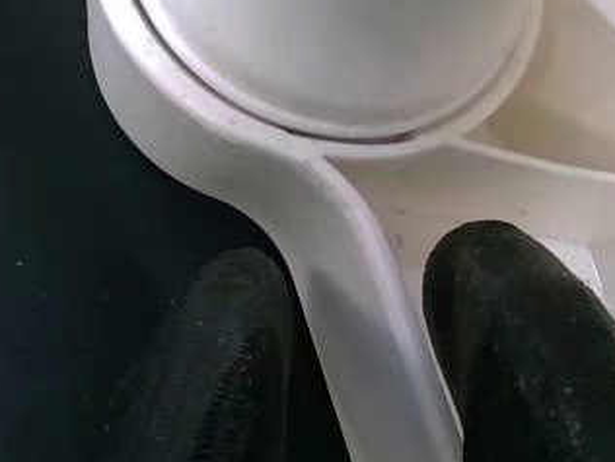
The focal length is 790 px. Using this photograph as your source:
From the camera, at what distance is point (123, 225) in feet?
0.402

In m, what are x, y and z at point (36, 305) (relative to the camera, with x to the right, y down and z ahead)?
(-0.041, 0.011, 0.118)

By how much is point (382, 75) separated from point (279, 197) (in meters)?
0.024

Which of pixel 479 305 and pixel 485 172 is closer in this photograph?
pixel 479 305

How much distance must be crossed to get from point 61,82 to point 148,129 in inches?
1.03

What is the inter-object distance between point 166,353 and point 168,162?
0.045 metres

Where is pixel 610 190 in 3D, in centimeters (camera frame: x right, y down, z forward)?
(4.5, -0.6, 11.7)

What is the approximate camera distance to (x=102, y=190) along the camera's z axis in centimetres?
12.2

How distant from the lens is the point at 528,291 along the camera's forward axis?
7.7 cm

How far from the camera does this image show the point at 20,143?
12.1 cm

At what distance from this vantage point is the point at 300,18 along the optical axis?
83 millimetres

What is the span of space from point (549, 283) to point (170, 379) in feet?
0.124

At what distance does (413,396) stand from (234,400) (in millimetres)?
29

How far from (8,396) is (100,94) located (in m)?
0.047

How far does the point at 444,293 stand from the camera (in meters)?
0.089

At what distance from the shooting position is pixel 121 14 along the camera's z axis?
92 mm

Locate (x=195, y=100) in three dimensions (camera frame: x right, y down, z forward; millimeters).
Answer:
(-13, -16, 93)

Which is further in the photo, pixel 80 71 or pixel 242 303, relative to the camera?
pixel 80 71

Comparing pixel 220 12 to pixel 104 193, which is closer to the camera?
pixel 220 12

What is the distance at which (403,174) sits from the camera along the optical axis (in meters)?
0.104

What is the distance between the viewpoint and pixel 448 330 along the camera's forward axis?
0.087m
